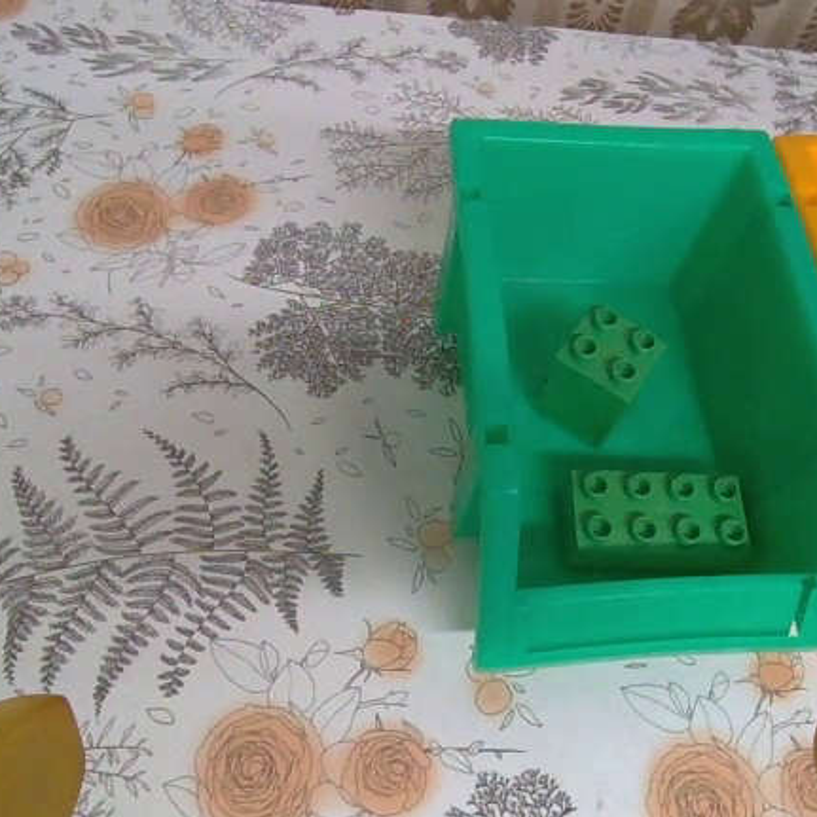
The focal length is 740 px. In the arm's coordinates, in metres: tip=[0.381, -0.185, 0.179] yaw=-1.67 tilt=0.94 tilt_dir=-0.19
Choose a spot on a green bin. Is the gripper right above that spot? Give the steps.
Green bin: at (482, 474)
Going straight down, the gripper lands at: (380, 797)
Gap right in the picture ≈ 0.022 m
Gap up in the picture ≈ 0.077 m
Picture right, in the arm's axes = (cos(yaw), sin(yaw)) = (cos(-1.67), sin(-1.67)) = (-0.099, -0.995)
Picture up, in the arm's axes = (-sin(yaw), cos(yaw)) = (0.995, -0.099)
Move = gap right × picture right + gap up × picture up = 0.022 × (-0.099, -0.995) + 0.077 × (0.995, -0.099) = (0.074, -0.030) m
New position = tip + move = (0.381, -0.185) + (0.074, -0.030) = (0.455, -0.215) m
Distance to move = √(0.074² + (-0.030)²) = 0.080 m
Lined up (within 0.02 m)? 0.080 ≥ 0.02, so no
